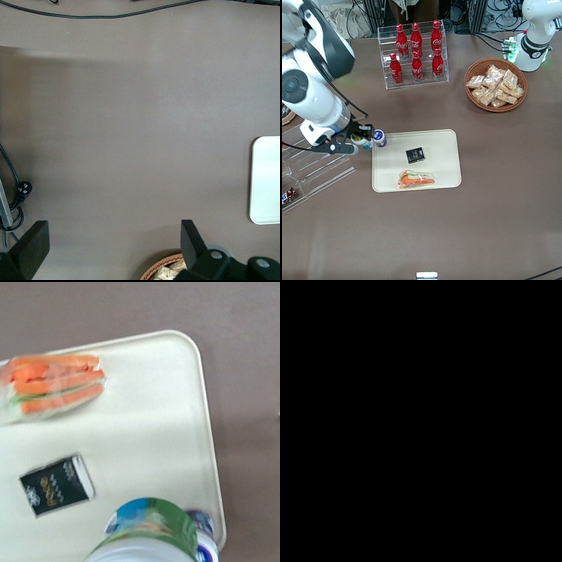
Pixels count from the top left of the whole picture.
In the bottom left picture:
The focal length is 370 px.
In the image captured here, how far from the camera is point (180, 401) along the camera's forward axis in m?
0.42

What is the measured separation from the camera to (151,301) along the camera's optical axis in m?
0.41

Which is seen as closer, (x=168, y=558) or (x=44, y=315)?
(x=168, y=558)

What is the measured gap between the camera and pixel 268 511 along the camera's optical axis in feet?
1.38

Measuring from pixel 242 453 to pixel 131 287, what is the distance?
22.1 cm

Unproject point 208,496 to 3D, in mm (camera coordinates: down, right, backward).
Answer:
(88, 81, -430)

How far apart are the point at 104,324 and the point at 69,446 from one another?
0.482 ft

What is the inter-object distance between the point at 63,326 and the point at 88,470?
0.553ft

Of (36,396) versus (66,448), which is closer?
(36,396)

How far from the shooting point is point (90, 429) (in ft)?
1.46

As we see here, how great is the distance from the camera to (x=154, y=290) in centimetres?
41.1

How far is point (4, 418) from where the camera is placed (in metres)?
0.44

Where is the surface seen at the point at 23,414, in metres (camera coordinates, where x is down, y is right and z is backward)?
(-0.006, -0.104, -0.347)

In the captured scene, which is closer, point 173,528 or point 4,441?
point 173,528

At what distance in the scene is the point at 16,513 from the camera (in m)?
0.48

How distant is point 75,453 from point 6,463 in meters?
0.09

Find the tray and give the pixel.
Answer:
(145, 412)

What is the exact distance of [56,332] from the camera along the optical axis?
1.437ft
